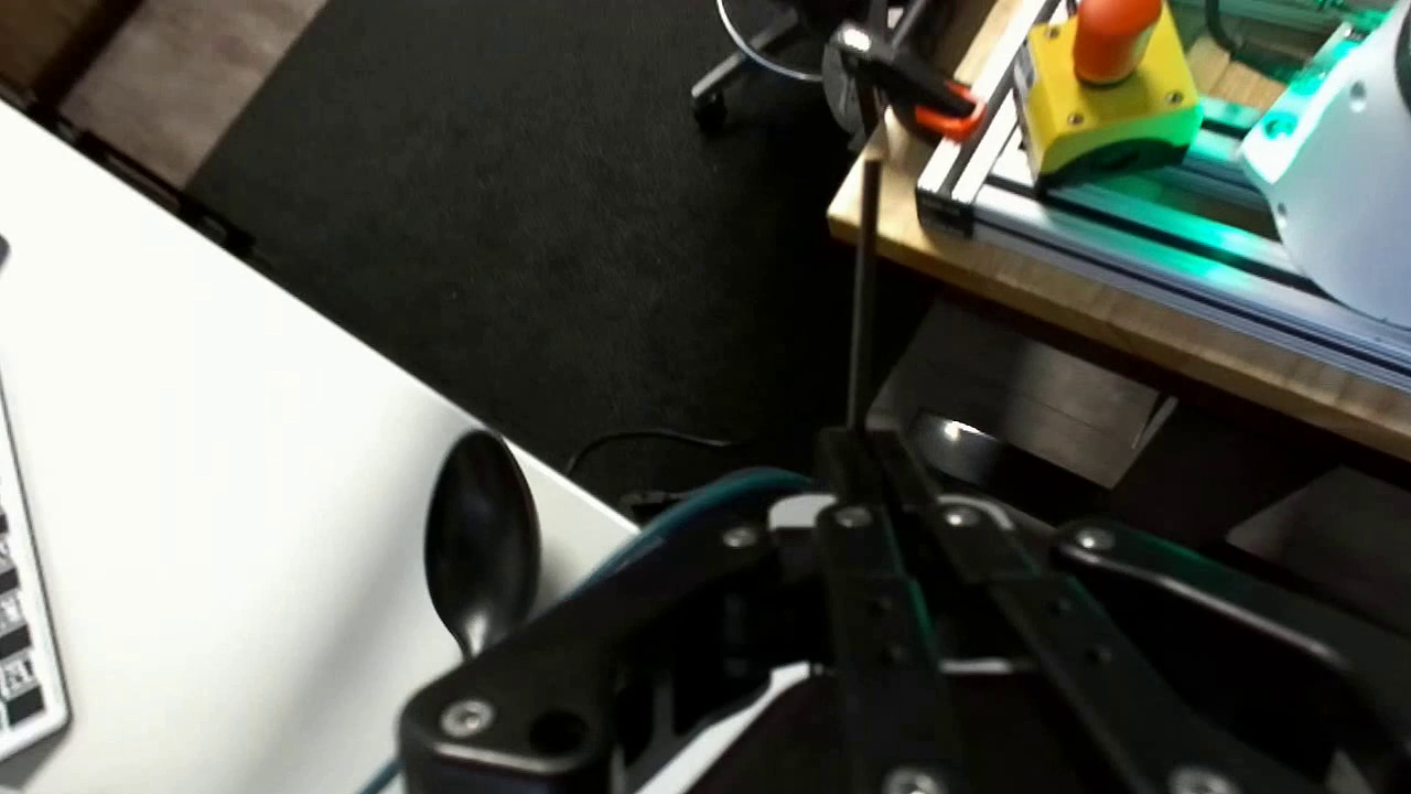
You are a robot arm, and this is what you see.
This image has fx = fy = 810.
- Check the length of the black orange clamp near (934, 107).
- 107 mm
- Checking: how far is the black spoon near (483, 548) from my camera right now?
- 367 mm
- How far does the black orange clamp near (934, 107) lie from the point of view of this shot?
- 503 mm
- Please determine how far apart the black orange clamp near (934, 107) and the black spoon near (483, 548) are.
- 373 mm
